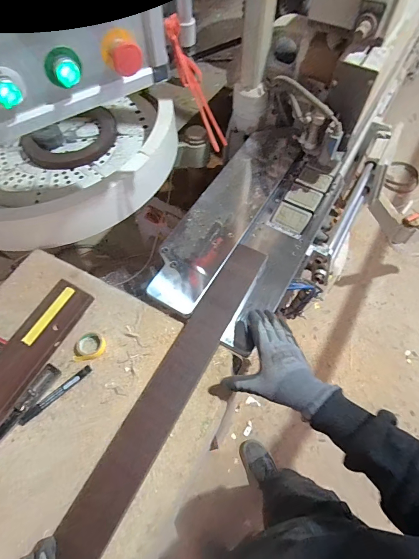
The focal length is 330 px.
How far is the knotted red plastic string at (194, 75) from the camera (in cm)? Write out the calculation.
Opposite edges: (166, 17), (219, 151)
Real size across the view ≈ 22.8 cm
Size in the image = √((219 − 166)² + (151 − 17)²) = 144 px
Depth = focal length × real size / size in the image = 330 × 22.8 / 144 = 52.2 cm
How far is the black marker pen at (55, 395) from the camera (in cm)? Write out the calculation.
Opposite edges: (18, 423), (90, 367)
Real size across the view ≈ 15.5 cm
Size in the image = √((90 − 18)² + (423 − 367)²) = 91 px
Depth = focal length × real size / size in the image = 330 × 15.5 / 91 = 56.2 cm
